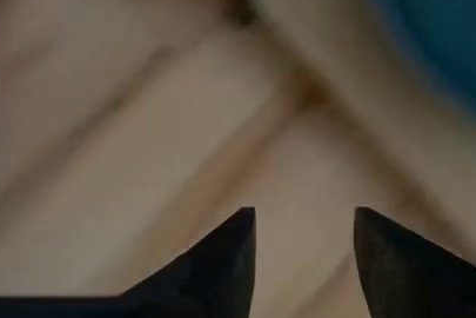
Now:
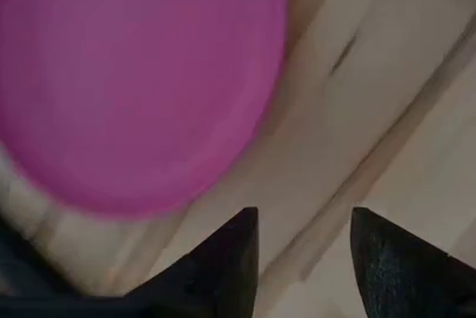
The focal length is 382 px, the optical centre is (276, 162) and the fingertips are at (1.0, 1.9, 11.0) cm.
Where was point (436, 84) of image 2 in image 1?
[117, 104]
